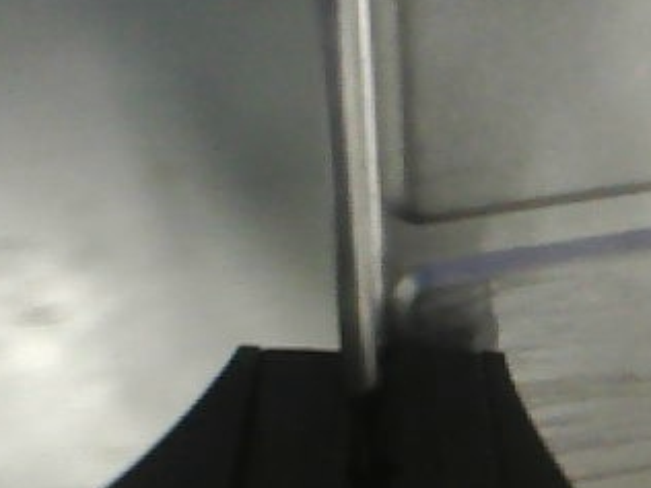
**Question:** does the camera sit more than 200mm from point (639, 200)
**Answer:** No

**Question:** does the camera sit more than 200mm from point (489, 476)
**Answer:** No

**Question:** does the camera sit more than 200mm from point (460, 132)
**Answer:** No

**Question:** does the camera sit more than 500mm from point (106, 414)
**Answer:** No

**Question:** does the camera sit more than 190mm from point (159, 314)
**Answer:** Yes

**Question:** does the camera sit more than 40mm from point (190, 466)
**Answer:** Yes

